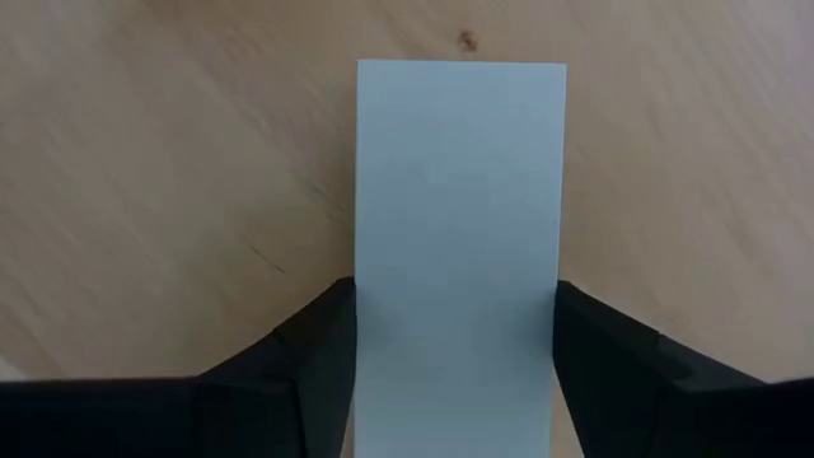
Is the white strip at <462, 120> within 0.03 metres of the gripper's line of approach? Answer: No.
Quick one: depth of the white strip at <462, 120>, in metres? Answer: Approximately 0.097 metres.
